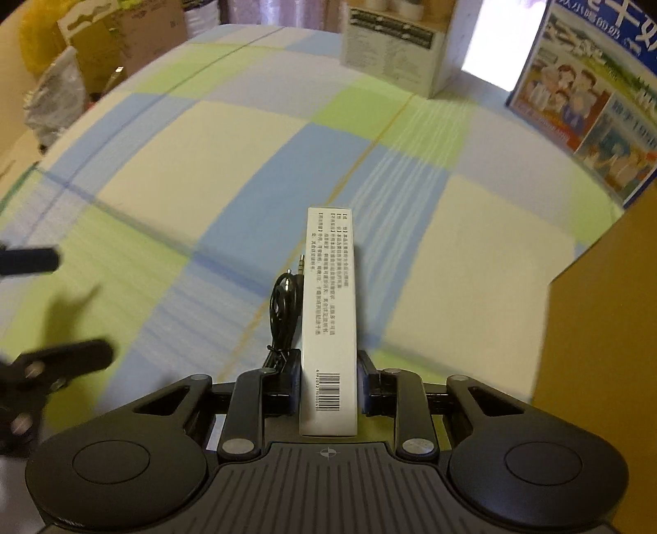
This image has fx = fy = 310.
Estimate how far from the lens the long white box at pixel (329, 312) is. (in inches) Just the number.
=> 5.2
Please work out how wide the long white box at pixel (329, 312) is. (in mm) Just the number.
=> 23
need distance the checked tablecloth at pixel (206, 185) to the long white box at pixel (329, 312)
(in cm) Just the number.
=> 16.5
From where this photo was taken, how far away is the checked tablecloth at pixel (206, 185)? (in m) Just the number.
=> 0.227
